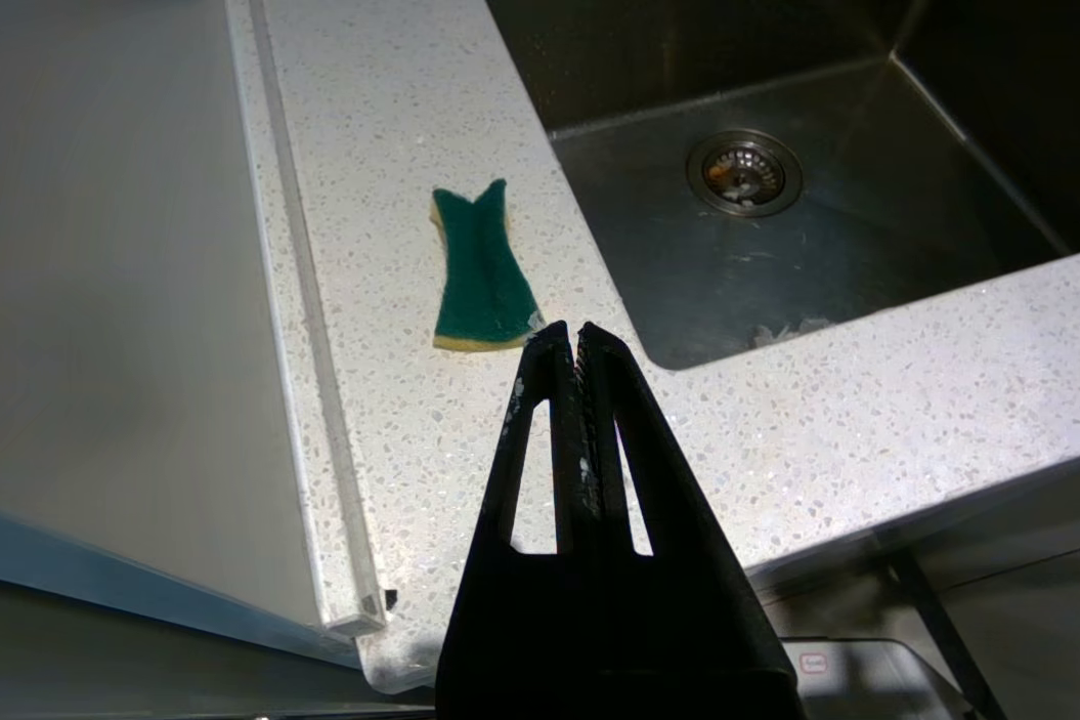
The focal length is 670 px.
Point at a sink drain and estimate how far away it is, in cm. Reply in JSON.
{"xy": [745, 172], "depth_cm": 69.9}
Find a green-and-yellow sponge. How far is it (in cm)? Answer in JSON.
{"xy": [490, 315], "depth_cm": 33.4}
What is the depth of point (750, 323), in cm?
59.9
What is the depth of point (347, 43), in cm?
44.7
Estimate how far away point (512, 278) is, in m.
0.34
